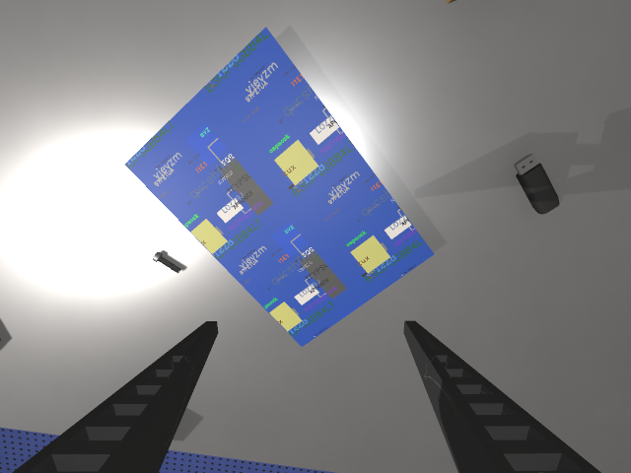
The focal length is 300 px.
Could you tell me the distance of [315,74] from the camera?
0.687 feet

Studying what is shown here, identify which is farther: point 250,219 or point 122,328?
point 122,328

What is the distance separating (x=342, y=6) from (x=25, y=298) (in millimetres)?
339

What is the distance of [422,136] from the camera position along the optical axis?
0.22 m

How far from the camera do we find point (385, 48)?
8.07 inches

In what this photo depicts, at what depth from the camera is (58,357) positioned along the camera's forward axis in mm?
275

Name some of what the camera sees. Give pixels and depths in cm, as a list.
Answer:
- bolt (166, 262): 24.3 cm
- book (279, 193): 21.5 cm
- plug (536, 184): 22.2 cm

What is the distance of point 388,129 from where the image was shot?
0.722 feet

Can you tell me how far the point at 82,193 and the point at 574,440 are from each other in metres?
0.51

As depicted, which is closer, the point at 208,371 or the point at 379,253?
the point at 379,253

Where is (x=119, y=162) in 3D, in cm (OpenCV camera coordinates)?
(-14.6, -5.6, 22.5)

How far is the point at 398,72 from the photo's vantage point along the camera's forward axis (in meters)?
0.21

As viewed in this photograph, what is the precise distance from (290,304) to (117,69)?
0.21 metres

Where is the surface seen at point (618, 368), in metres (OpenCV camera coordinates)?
(0.283, 0.123, 0.282)

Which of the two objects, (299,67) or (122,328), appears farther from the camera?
(122,328)

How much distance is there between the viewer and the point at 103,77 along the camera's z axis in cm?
20.9

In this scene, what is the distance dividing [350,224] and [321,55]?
11.7 cm

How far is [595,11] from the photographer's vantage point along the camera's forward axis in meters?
0.20
